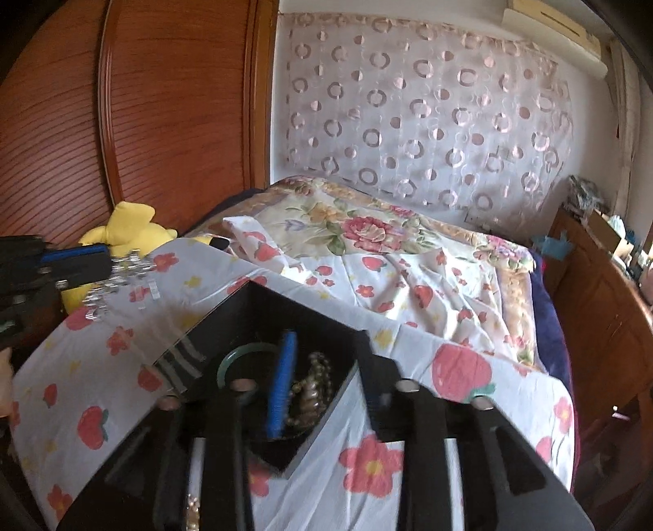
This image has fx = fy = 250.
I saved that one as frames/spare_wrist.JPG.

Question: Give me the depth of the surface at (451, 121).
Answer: Around 1354 millimetres.

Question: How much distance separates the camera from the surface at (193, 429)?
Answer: Around 60 millimetres.

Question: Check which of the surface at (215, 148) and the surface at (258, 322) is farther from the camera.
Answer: The surface at (215, 148).

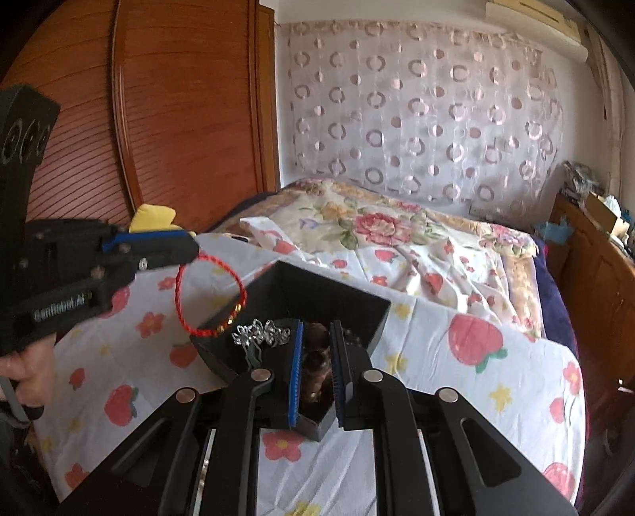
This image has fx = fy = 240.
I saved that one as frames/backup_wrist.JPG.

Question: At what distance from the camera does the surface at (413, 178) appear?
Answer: Around 1744 millimetres.

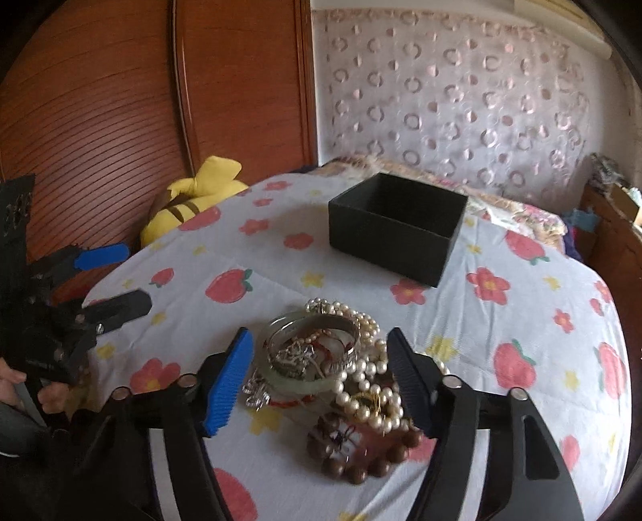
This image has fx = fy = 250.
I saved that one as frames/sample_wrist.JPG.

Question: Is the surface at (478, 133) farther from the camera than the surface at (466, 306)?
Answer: Yes.

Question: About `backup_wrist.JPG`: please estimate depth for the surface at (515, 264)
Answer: Around 760 millimetres.

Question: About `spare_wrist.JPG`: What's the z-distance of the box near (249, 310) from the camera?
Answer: Around 242 millimetres.

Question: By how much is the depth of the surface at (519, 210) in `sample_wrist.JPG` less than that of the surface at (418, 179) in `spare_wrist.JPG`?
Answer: 799 millimetres.

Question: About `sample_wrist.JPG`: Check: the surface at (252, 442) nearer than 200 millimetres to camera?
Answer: Yes.

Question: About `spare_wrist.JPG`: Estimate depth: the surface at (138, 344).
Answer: Around 223 millimetres.

